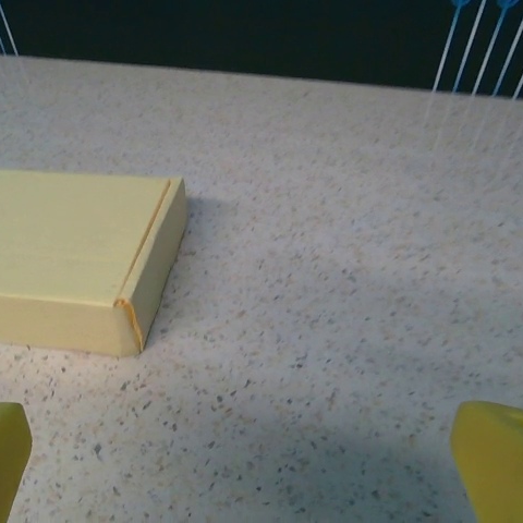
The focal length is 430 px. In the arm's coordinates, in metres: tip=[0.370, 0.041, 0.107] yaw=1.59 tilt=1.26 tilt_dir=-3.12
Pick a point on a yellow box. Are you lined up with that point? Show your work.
Yellow box: pixel (24, 251)
Spot straight below the gripper: below the picture
Gap right in the picture ≈ -0.111 m
Gap up in the picture ≈ 0.120 m
Picture right, in the arm's axes = (cos(yaw), sin(yaw)) = (cos(1.59), sin(1.59)) = (-0.019, 1.000)
Picture up, in the arm's axes = (-sin(yaw), cos(yaw)) = (-1.000, -0.019)
Move = gap right * picture right + gap up * picture up = -0.111 * (-0.019, 1.000) + 0.120 * (-1.000, -0.019) = (-0.118, -0.113) m
New position = tip + move = (0.370, 0.041) + (-0.118, -0.113) = (0.252, -0.072) m
Distance to move = sqrt((-0.118)^2 + (-0.113)^2) = 0.163 m
Lined up (within 0.02 m)? 0.163 >= 0.02, so no
